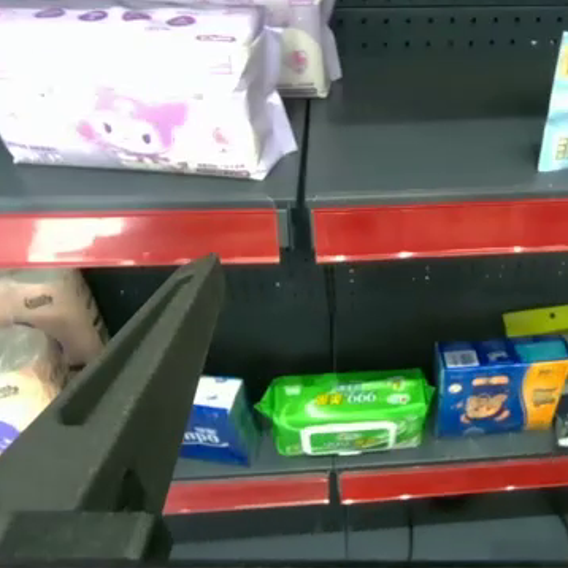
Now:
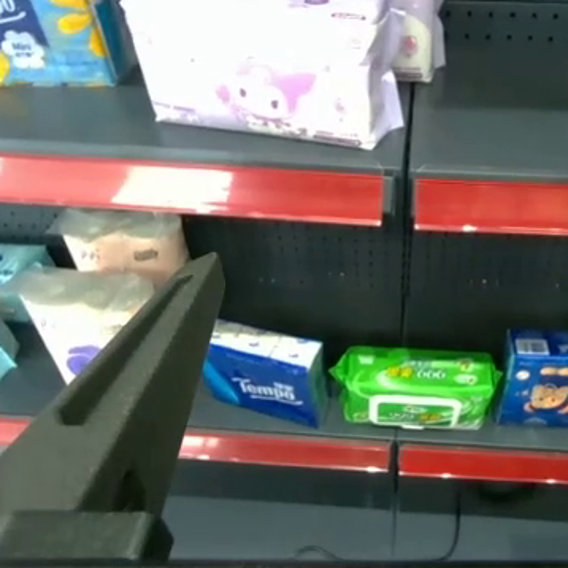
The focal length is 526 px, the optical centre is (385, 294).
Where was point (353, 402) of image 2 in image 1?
[283, 435]
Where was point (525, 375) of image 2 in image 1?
[458, 388]
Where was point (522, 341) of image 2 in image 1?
[451, 354]
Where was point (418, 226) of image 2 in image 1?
[320, 258]
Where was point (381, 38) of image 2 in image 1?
[258, 60]
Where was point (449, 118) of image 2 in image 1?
[348, 135]
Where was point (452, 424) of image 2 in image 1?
[390, 445]
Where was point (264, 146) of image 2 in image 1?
[141, 186]
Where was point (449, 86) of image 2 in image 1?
[348, 99]
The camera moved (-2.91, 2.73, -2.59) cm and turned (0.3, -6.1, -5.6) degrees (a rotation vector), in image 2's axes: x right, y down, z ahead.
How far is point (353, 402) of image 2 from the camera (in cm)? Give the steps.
Match in image 1: (283, 435)
Lens distortion: small
Corrected for the turn = (283, 435) rotated by (-0.3, 6.1, 5.6) degrees = (327, 428)
Shift in x = 327 - 353 = -26 px
Pixels from centre = 327 - 385 = -58 px
Depth = (focal length × move right - pixels from centre × move ahead) / shift = (526 × (-2.91) - (-58) × (-2.59)) / (-26) = (-1530.66 - 150.22) / (-26) = -1680.88 / (-26) = 64.6 cm
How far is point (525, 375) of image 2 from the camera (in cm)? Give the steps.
Match in image 1: (458, 388)
Lens distortion: small
Corrected for the turn = (458, 388) rotated by (-0.3, 6.1, 5.6) degrees = (506, 402)
Shift in y = 402 - 375 = 27 px
Pixels from centre = 402 - 294 = 108 px
Depth = (focal length × move down - pixels from centre × move ahead) / shift = (526 × 2.73 - 108 × (-2.59)) / 27 = (1435.98 - (-279.72)) / 27 = 1715.7 / 27 = 63.5 cm
